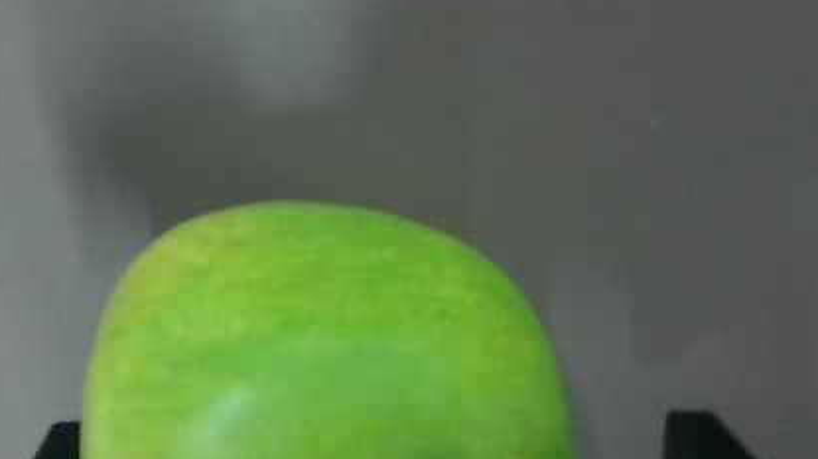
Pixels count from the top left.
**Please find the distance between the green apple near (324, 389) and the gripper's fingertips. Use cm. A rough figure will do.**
Approximately 3 centimetres.

